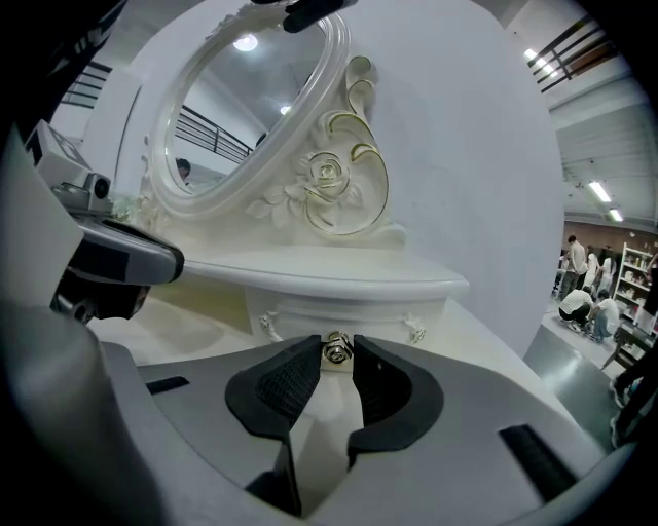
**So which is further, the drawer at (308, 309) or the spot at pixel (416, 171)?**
the spot at pixel (416, 171)

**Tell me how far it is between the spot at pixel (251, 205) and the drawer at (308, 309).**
about 203 mm

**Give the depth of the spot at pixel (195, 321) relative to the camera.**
about 170 mm

